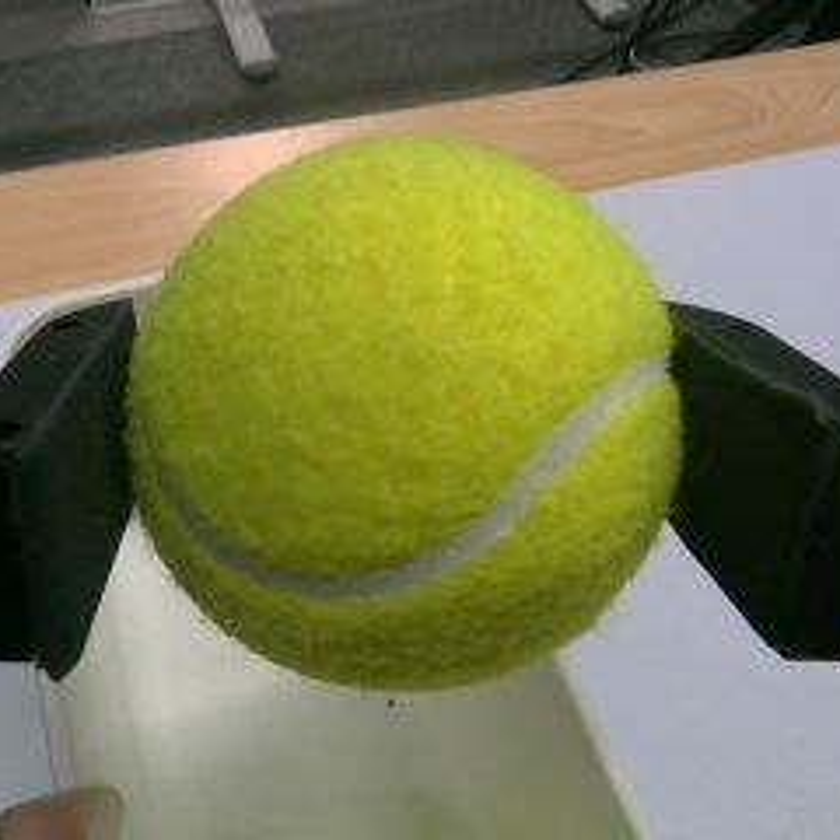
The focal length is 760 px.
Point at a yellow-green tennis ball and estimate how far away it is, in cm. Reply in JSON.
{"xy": [400, 397], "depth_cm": 6.1}
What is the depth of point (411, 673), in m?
0.072
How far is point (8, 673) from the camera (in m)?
0.227
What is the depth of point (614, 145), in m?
0.406
